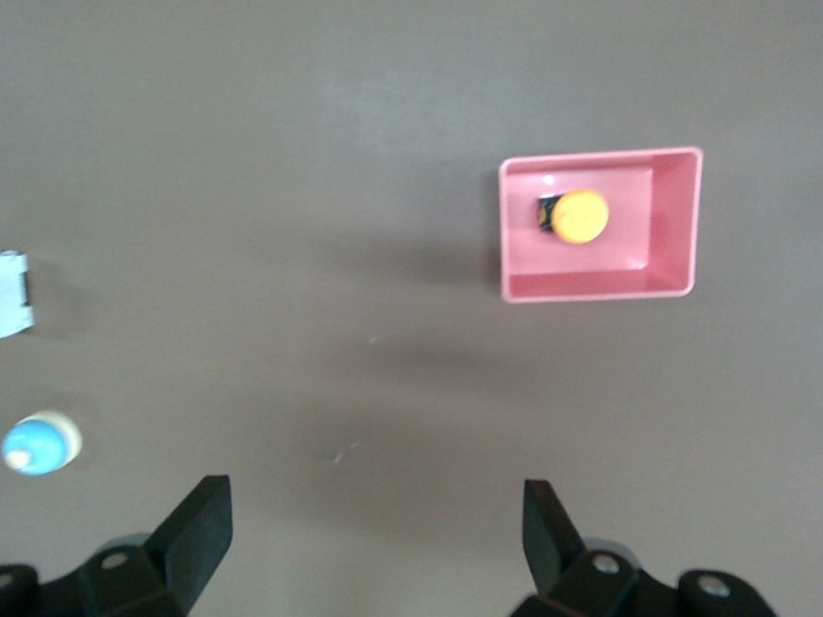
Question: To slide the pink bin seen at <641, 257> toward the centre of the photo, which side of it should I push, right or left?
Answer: right

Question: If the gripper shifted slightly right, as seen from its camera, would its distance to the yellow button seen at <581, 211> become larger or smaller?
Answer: smaller

